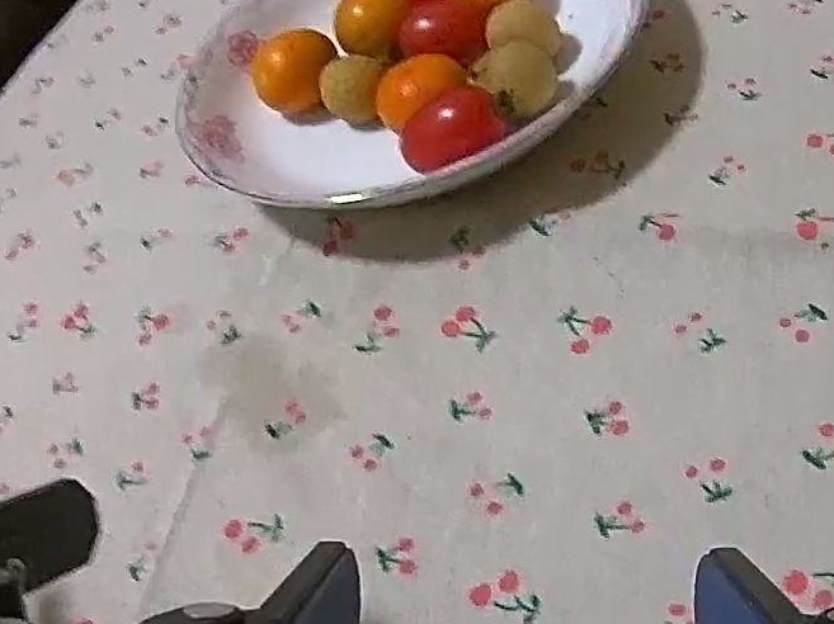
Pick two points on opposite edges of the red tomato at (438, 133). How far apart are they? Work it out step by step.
True size: about 3.4 cm
Edge pixels: (403, 152), (494, 105)
Apparent size = sqrt((494 - 403)^2 + (152 - 105)^2) = 102 px
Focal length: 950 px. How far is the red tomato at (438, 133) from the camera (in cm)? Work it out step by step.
Distance = focal length * true size / apparent size = 950 * 3.4 / 102 = 31.7 cm
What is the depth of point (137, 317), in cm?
33.1
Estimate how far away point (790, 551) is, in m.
0.228
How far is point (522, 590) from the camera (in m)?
0.240
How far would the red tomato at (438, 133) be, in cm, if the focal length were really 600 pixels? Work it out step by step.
Distance = focal length * true size / apparent size = 600 * 3.4 / 102 = 20.0 cm
